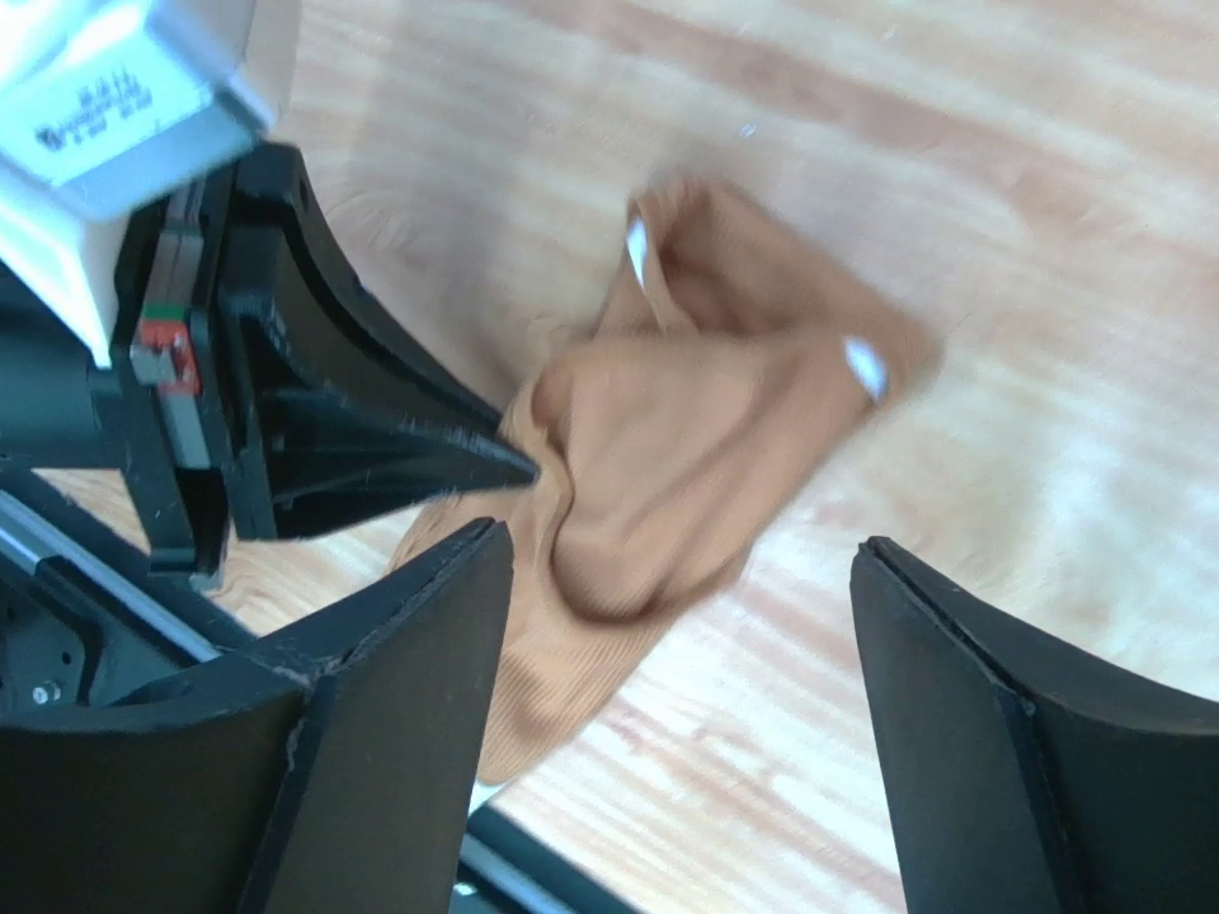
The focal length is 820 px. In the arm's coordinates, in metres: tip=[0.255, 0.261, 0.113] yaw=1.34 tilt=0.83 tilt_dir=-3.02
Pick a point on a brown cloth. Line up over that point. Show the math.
Brown cloth: at (676, 420)
Spot straight below the gripper: (792, 481)
Offset right in the image ≈ -0.032 m
Offset up in the image ≈ 0.017 m
Image right, in the arm's axes = (cos(yaw), sin(yaw)) = (cos(1.34), sin(1.34)) = (0.229, 0.973)
Image up, in the arm's axes = (-sin(yaw), cos(yaw)) = (-0.973, 0.229)
Move = offset right · image right + offset up · image up = -0.032 · (0.229, 0.973) + 0.017 · (-0.973, 0.229) = (-0.024, -0.027) m
New position = tip + move = (0.255, 0.261) + (-0.024, -0.027) = (0.231, 0.234) m
Length of the move = √((-0.024)² + (-0.027)²) = 0.036 m
Already lined up (within 0.02 m)? 0.036 ≥ 0.02, so no
